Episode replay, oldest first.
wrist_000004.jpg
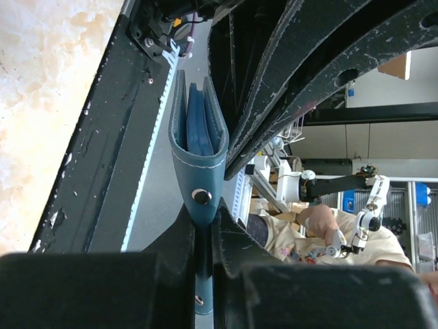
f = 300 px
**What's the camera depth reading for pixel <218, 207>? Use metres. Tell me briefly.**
In this image, the depth of pixel <218, 207> is roughly 0.13m.

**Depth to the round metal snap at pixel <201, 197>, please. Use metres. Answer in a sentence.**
From where the picture was taken, the round metal snap at pixel <201, 197> is about 0.10m away.

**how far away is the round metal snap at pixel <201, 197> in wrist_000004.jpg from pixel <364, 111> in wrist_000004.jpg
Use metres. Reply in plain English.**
Straight-line distance, pixel <364, 111> in wrist_000004.jpg to the round metal snap at pixel <201, 197> in wrist_000004.jpg: 4.85m.

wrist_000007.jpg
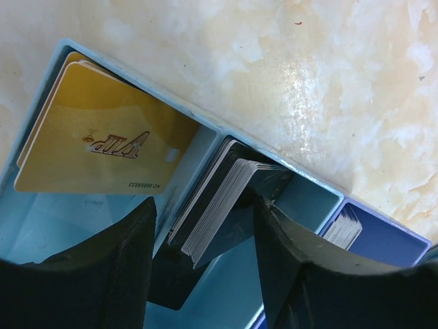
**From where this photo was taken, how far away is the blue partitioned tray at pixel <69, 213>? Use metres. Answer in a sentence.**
The blue partitioned tray at pixel <69, 213> sits 0.20m from the camera.

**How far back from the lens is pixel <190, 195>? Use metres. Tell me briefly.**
The range from the camera to pixel <190, 195> is 0.14m.

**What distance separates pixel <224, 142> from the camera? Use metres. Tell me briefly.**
From the lens, pixel <224, 142> is about 0.14m away.

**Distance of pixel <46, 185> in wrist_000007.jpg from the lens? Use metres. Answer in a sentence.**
In camera coordinates, pixel <46, 185> in wrist_000007.jpg has a depth of 0.12m.

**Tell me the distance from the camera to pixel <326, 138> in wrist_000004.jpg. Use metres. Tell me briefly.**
The camera is separated from pixel <326, 138> in wrist_000004.jpg by 4.80m.

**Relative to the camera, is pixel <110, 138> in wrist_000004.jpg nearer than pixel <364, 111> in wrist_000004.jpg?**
yes

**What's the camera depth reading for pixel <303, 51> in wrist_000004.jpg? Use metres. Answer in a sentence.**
In camera coordinates, pixel <303, 51> in wrist_000004.jpg has a depth of 0.11m.

